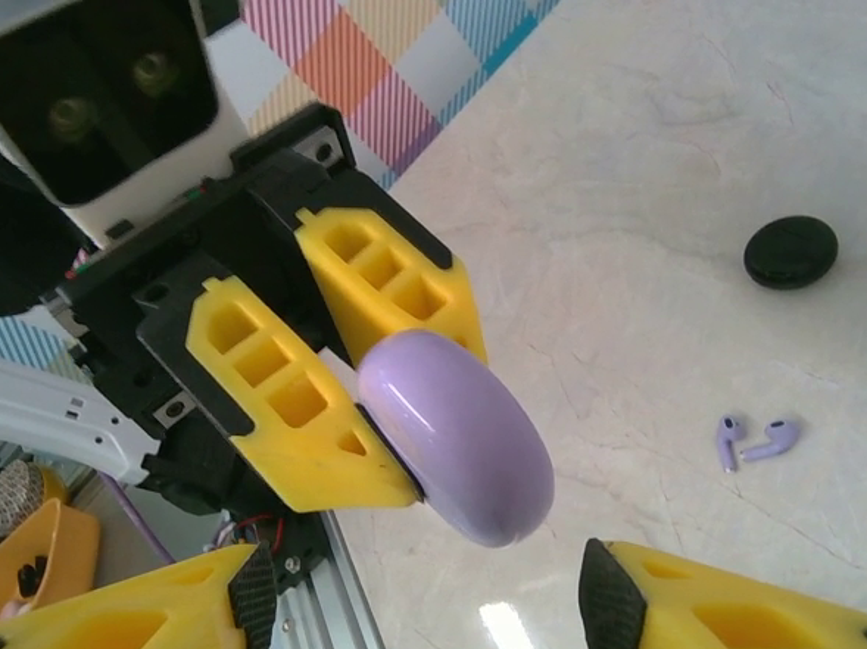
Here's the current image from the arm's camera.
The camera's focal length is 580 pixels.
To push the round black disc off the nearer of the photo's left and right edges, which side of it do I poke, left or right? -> Left.
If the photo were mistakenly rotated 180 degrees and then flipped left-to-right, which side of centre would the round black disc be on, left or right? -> Right.
